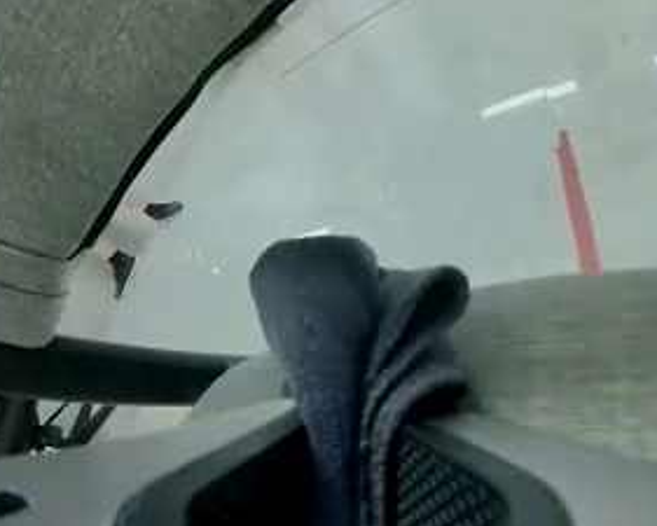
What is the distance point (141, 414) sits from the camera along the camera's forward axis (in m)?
1.201

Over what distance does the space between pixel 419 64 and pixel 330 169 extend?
18.63 inches

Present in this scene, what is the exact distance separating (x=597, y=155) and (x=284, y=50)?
2085 millimetres

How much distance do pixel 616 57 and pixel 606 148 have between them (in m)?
0.275

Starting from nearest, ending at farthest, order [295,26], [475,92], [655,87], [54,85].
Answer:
[54,85] < [655,87] < [475,92] < [295,26]

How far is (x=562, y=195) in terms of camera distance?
1.856 ft

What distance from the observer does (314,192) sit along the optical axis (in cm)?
110.4

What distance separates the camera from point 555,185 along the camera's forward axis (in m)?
0.582

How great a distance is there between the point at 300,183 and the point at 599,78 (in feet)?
3.042

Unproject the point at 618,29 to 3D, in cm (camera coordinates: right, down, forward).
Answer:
(70.1, -55.4, 57.5)

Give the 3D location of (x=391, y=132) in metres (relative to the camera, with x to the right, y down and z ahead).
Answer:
(0.186, -0.389, 0.982)

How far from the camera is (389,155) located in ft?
3.106

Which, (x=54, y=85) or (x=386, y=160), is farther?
(x=386, y=160)

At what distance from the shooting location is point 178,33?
0.122 m

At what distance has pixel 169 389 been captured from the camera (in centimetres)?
23.0

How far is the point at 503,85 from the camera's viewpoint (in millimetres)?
763

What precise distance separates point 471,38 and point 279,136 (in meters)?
0.868

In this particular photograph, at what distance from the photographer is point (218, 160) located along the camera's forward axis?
183.5 cm

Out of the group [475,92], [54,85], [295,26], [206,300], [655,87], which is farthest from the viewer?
[295,26]

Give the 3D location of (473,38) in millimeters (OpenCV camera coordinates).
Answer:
(452, -701, 913)

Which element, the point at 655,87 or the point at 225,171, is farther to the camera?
the point at 225,171

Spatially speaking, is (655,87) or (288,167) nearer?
(655,87)

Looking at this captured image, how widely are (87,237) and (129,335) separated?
168.6cm
